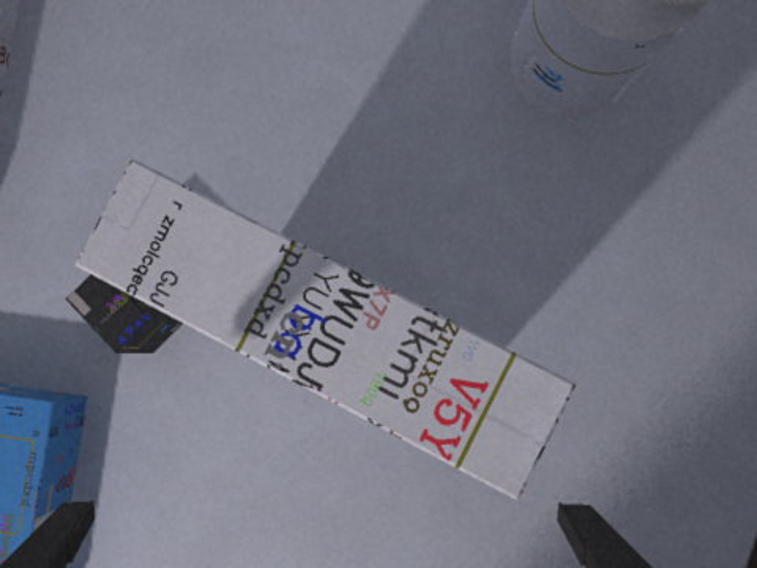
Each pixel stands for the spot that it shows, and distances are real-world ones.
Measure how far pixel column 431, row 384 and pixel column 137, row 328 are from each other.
7.7 inches
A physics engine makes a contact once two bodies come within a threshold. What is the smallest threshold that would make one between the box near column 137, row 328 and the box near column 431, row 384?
1.1 inches
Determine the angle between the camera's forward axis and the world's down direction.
5°
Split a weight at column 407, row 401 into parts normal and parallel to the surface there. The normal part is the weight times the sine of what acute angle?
90°
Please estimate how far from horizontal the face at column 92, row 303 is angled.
0°
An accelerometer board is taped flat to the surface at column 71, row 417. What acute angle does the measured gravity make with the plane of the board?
0°
